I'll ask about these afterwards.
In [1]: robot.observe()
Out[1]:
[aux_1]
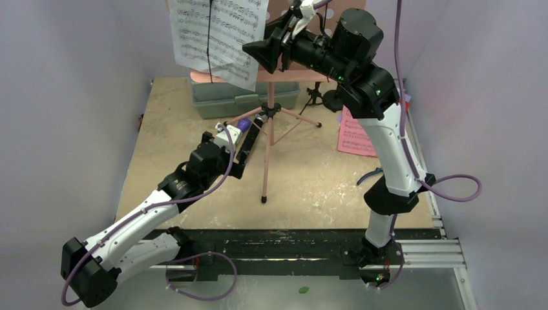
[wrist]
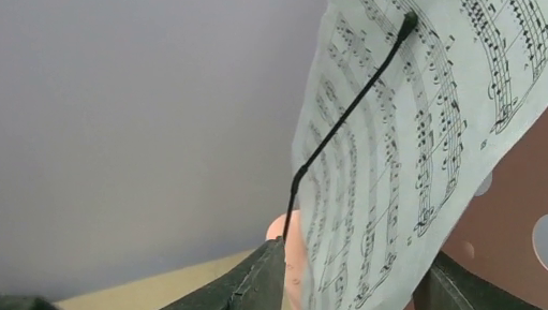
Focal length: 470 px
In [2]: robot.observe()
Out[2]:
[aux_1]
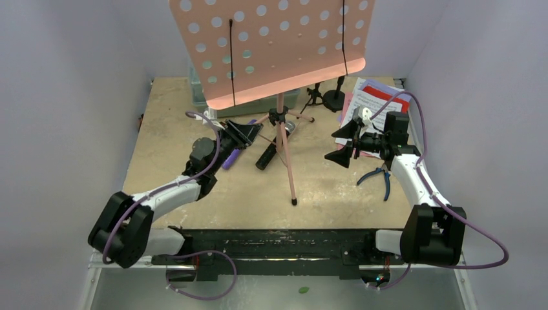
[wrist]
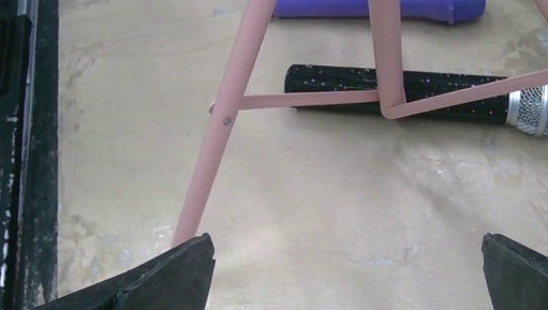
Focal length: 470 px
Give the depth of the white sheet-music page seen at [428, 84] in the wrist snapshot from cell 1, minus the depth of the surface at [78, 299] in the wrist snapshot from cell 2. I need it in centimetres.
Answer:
7.5 cm
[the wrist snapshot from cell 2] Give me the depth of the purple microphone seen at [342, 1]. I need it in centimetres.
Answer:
45.0 cm
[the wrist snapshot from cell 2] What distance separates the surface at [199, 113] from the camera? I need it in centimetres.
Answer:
45.4 cm
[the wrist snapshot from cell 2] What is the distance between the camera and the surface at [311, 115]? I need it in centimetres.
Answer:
41.9 cm
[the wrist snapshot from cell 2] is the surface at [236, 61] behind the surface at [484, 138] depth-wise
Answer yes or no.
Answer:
no
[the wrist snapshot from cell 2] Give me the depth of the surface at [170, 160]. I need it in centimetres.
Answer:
43.3 cm
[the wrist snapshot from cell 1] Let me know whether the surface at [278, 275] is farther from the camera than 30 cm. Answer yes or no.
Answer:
no
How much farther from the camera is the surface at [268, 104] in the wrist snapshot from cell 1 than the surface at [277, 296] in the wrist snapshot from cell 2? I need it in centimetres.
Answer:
43.0 cm
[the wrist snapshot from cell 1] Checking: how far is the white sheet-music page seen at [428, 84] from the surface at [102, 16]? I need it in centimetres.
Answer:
54.3 cm
